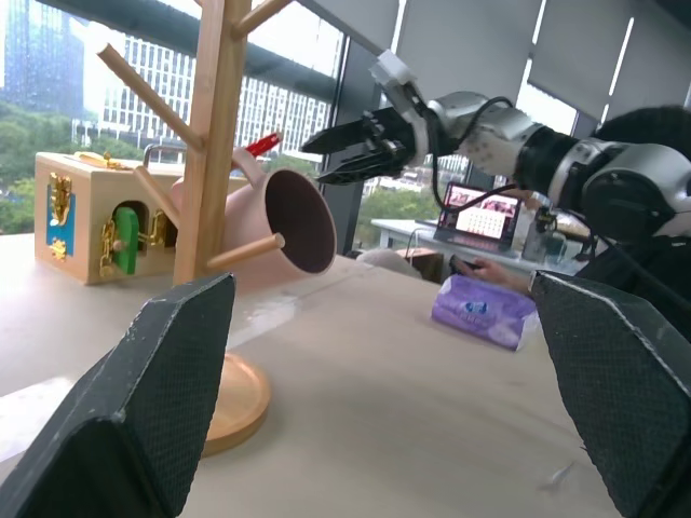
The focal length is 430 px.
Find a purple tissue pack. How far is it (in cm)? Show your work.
Location: (490, 312)
Edges: (439, 292), (523, 325)
Apparent size = √((523 − 439)² + (325 − 292)²) = 90 px
Actual size ≈ 11.3 cm
Distance = focal length × actual size ÷ apparent size = 430 × 11.3 ÷ 90 = 54.0 cm
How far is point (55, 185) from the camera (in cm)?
43.6
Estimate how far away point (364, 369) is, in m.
0.411
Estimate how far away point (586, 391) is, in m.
0.078
